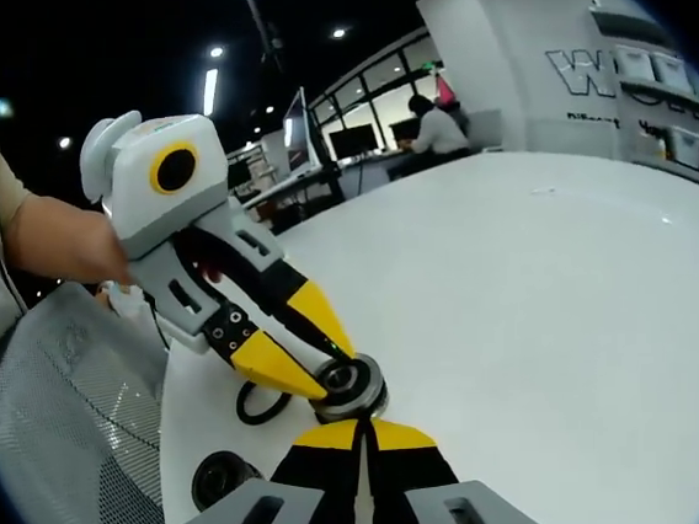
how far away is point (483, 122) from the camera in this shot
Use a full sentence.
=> The estimated depth of point (483, 122) from the camera is 1.709 metres.
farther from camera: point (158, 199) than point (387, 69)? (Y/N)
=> N.
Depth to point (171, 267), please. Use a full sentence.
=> Point (171, 267) is at a depth of 0.118 metres.
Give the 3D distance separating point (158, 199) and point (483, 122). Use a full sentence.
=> A string stretched from point (158, 199) to point (483, 122) would measure 2.285 metres.
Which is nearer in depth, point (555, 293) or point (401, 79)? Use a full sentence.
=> In the comparison between point (555, 293) and point (401, 79), the closer to the camera is point (555, 293).
